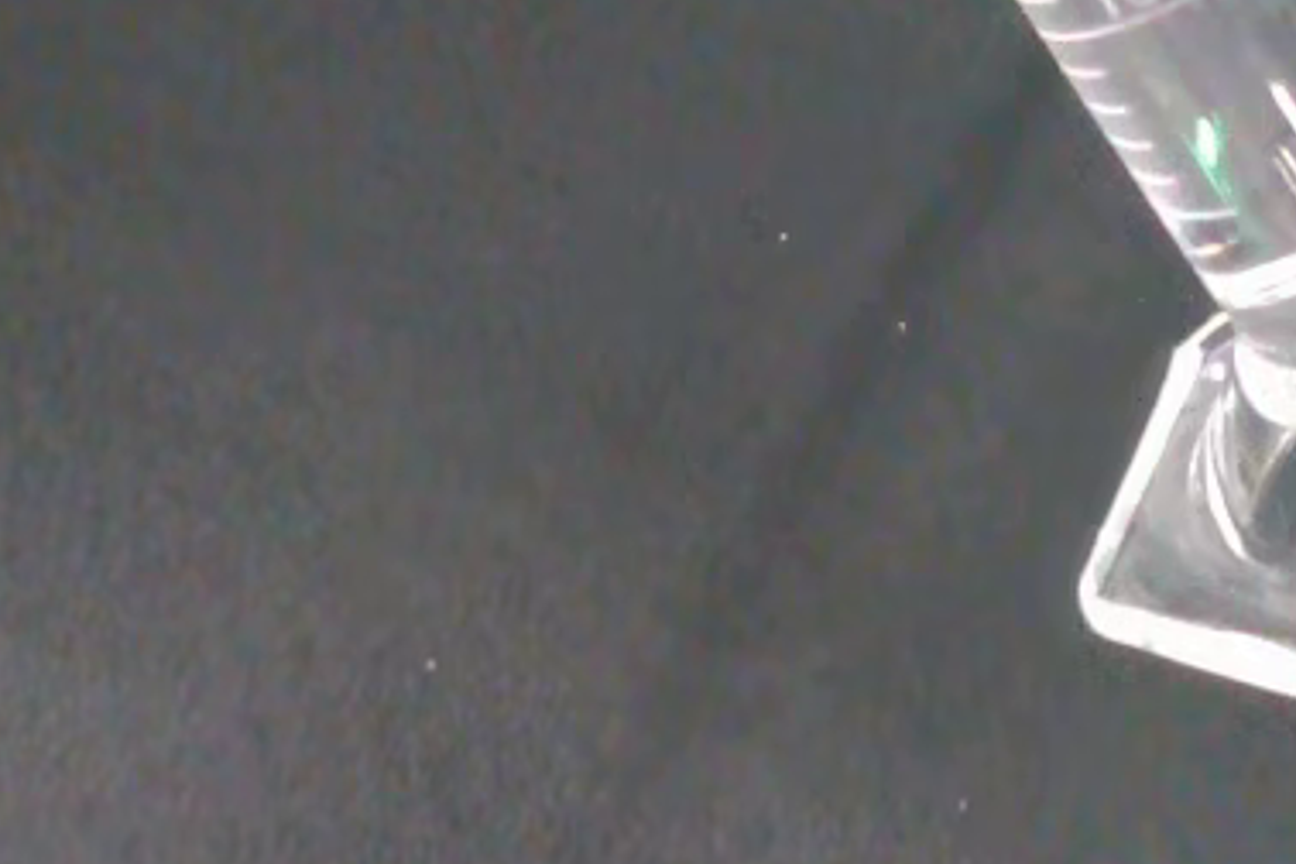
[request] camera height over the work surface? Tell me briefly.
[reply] The camera is at 26.2 centimetres.
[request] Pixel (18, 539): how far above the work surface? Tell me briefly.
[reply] Its height is 0.0 centimetres.
